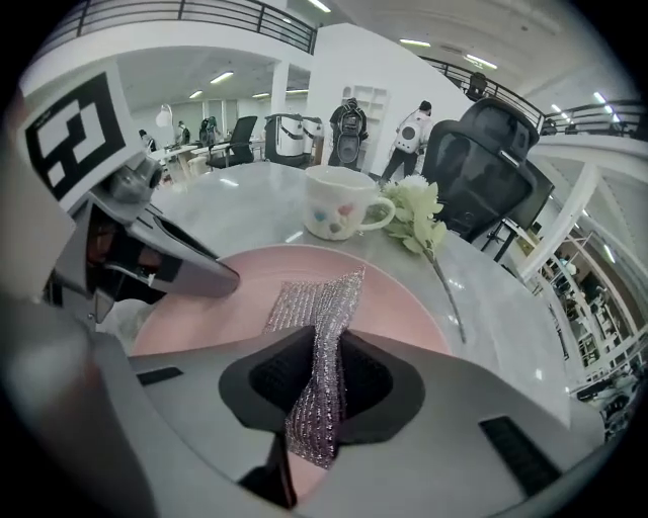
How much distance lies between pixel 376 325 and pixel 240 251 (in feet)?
0.50

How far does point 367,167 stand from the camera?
10.162 feet

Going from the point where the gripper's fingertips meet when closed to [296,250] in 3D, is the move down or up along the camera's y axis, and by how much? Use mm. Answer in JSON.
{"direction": "up", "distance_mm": 57}

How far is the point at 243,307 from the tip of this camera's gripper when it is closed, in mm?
75

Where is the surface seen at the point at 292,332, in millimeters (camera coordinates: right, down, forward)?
(-22, 52, 94)

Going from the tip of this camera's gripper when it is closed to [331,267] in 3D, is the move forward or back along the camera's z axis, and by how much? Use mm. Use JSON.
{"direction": "forward", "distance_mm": 59}

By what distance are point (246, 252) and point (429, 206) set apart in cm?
29.6

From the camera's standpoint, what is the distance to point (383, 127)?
246.8cm

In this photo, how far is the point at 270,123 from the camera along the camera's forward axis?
2487mm

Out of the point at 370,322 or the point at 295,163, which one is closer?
the point at 370,322

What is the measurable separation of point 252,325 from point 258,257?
0.220 feet

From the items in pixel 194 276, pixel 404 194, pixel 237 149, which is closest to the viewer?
pixel 194 276

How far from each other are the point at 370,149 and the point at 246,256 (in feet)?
11.90

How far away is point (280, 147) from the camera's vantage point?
2.79 m

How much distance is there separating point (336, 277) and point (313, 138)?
3.86m

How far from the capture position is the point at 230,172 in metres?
0.43

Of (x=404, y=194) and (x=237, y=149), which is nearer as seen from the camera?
(x=404, y=194)

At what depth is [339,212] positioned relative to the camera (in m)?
0.19

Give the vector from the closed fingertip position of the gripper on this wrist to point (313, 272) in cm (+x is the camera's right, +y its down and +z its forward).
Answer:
(-0.6, -3.3, 5.8)

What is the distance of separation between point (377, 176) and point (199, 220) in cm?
360.6

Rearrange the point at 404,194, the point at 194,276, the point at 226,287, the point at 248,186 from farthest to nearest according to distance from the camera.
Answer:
the point at 248,186, the point at 404,194, the point at 226,287, the point at 194,276

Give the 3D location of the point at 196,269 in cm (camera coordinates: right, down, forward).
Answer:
(-8.6, 1.1, 8.6)

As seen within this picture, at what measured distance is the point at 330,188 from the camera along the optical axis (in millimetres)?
170

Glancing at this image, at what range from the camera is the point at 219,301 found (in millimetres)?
127

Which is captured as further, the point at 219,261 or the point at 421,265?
the point at 421,265

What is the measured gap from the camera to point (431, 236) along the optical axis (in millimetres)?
208

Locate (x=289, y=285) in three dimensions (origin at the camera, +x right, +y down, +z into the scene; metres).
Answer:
(-0.037, 0.033, 0.153)
